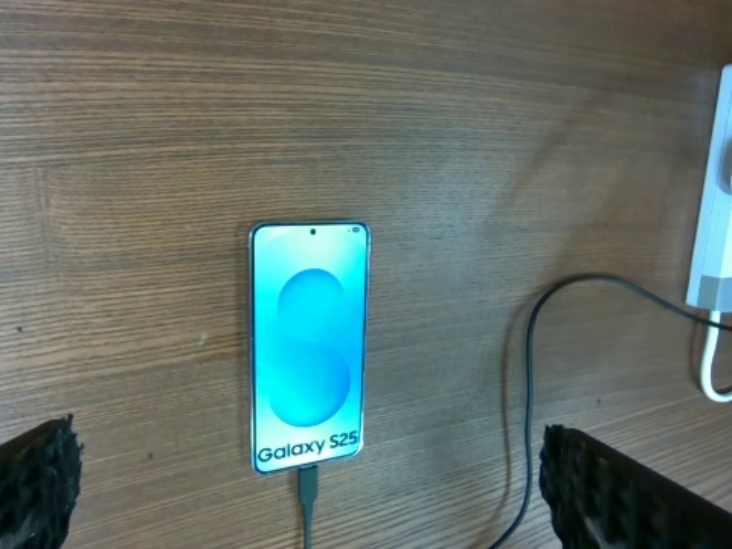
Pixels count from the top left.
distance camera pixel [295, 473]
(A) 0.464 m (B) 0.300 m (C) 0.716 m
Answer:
B
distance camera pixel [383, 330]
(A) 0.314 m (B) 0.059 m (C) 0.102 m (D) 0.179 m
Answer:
A
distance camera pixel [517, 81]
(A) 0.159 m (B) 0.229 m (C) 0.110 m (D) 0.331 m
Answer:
D
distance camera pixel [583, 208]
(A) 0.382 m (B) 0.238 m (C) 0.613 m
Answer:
A
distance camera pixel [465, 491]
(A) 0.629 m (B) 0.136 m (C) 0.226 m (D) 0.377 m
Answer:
D
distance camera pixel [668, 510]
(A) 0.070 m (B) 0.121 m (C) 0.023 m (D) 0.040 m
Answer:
A
